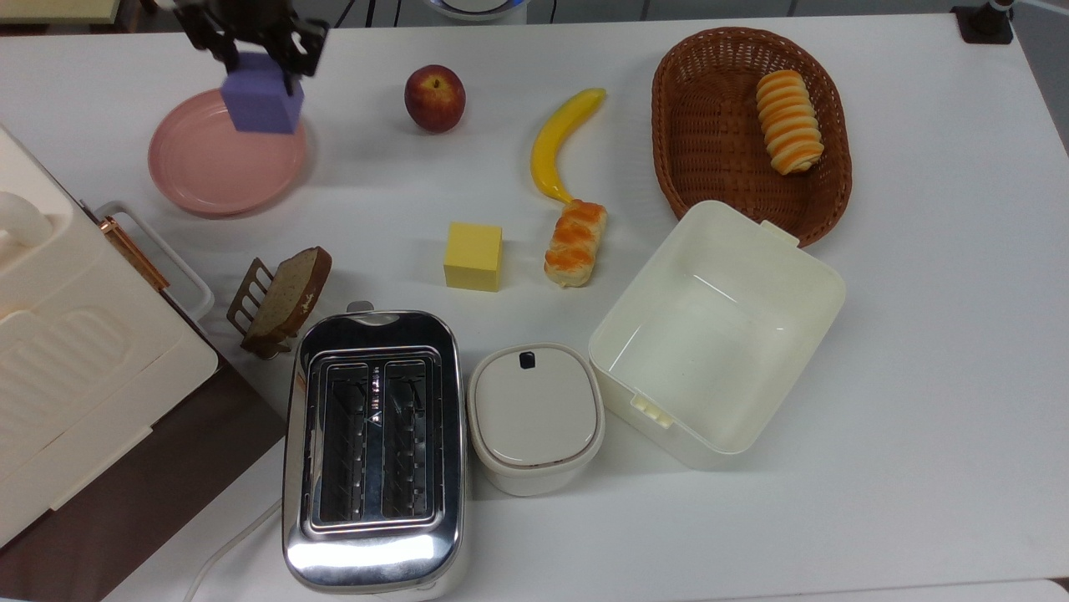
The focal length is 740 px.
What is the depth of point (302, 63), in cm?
74.2
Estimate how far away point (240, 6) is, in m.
0.630
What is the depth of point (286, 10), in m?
0.667
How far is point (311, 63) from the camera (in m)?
0.727
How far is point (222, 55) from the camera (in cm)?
73.3
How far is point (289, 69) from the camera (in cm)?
73.9
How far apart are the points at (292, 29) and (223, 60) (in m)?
0.108
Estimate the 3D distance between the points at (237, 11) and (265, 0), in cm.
2.7
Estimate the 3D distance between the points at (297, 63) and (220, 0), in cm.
12.1
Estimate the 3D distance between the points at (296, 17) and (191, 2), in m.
0.093
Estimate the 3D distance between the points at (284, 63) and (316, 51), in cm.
4.7
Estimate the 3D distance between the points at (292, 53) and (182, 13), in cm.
10.4
